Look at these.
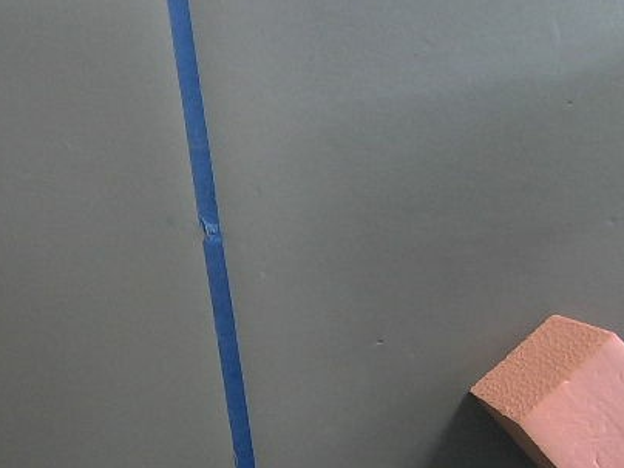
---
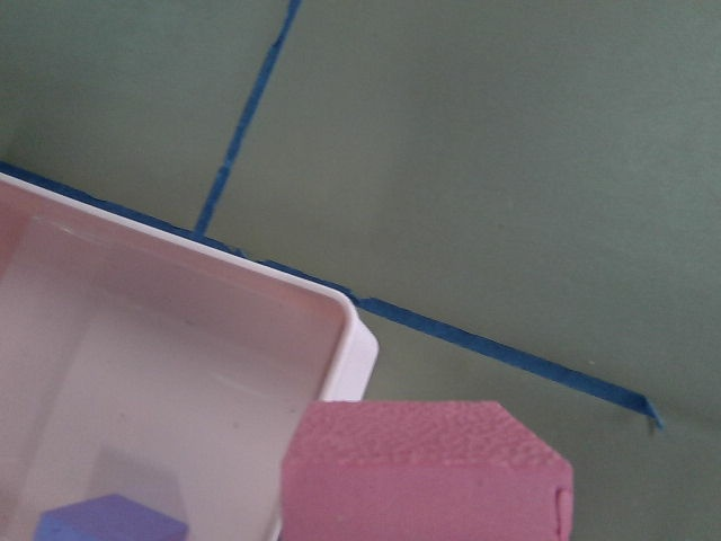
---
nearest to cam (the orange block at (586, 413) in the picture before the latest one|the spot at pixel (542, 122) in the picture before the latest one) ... The orange block at (586, 413) in the picture before the latest one
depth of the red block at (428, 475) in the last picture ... 8 centimetres
